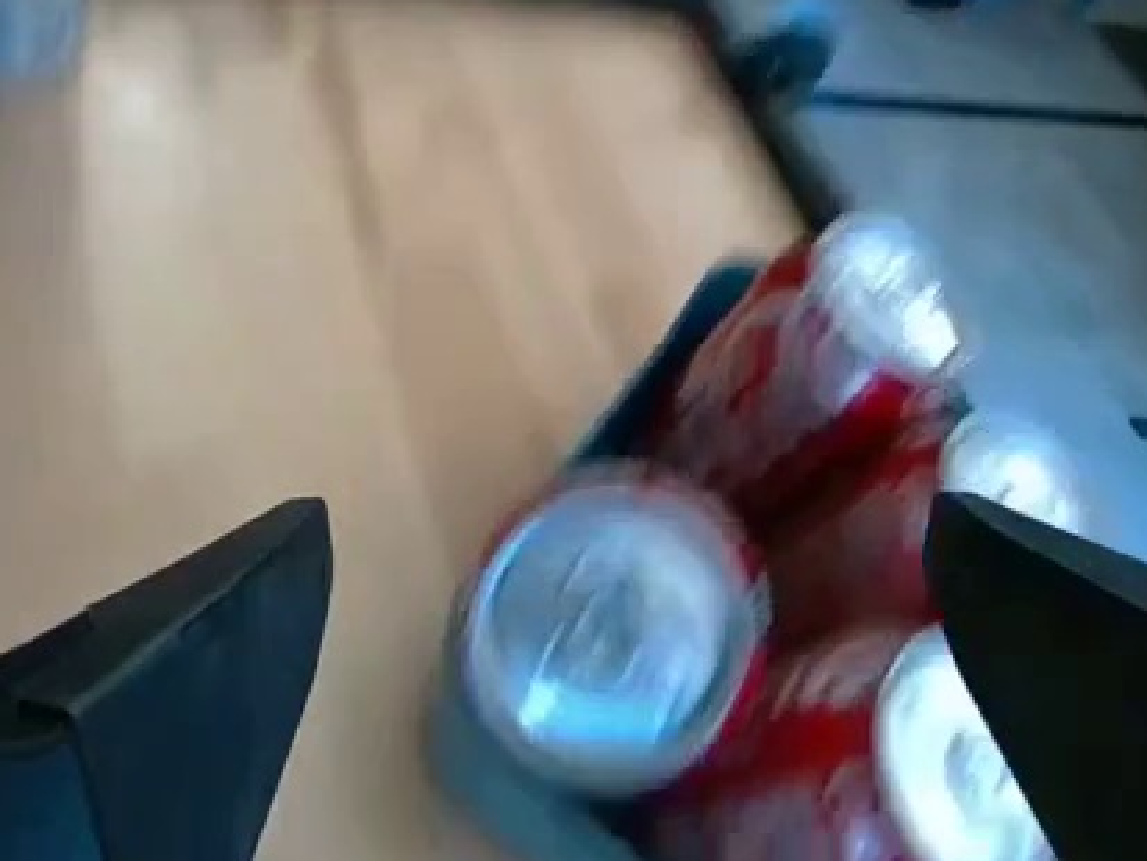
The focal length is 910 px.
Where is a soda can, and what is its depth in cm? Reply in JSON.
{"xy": [609, 631], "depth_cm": 18.5}
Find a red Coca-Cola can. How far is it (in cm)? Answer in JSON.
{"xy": [831, 345], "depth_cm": 24.6}
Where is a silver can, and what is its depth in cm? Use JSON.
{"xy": [953, 801], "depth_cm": 17.7}
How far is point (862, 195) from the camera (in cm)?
207.0
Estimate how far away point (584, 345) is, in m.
0.373
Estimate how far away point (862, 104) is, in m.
2.295
